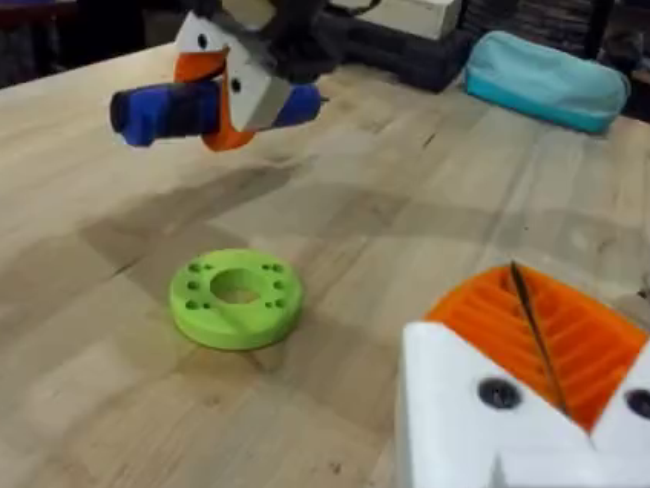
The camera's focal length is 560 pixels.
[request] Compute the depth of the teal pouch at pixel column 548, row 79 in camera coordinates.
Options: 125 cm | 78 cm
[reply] 78 cm
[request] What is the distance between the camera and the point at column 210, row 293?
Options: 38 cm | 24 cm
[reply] 38 cm
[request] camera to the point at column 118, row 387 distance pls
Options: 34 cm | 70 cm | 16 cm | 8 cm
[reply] 34 cm
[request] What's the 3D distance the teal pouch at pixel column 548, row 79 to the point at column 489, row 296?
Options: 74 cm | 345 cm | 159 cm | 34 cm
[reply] 74 cm
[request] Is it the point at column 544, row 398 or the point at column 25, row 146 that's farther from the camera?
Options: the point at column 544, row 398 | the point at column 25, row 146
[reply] the point at column 25, row 146
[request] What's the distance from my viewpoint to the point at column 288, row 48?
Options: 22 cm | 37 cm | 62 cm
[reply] 37 cm
